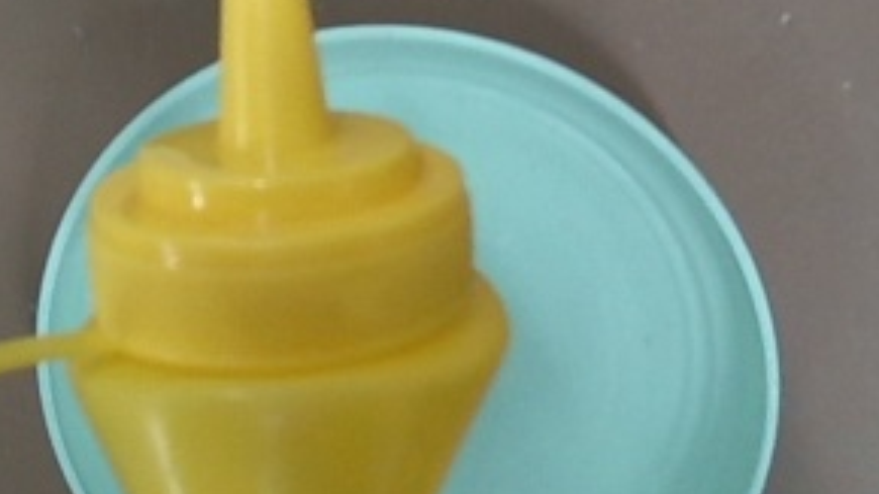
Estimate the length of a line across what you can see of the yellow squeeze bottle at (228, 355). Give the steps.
Actual span: about 3.8 cm
Edge pixels: (98, 309), (463, 439)
Span in pixels = sqrt((463 - 98)^2 + (439 - 309)^2) = 387 px
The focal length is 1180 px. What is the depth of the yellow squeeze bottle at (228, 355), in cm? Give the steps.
Distance = focal length * actual span / span in pixels = 1180 * 3.8 / 387 = 11.6 cm
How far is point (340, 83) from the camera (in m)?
0.302
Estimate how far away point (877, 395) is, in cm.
32.4
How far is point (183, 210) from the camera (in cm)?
11.0
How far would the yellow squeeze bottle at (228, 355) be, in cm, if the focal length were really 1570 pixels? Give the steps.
Distance = focal length * actual span / span in pixels = 1570 * 3.8 / 387 = 15.4 cm
